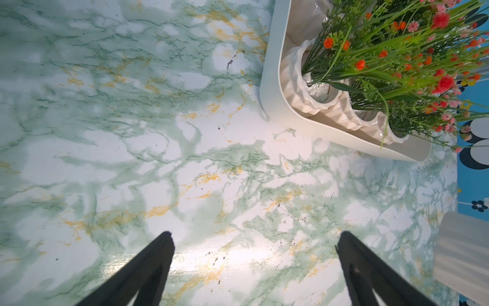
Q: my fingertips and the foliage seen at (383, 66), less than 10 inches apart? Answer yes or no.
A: Yes
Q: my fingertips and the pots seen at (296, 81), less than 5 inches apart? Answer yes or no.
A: No
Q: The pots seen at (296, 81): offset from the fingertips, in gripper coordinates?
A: 2.1 inches right, then 2.3 inches up, then 6.0 inches forward
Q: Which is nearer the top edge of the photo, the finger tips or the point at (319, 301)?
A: The finger tips
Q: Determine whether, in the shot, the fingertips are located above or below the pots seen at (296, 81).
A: Below
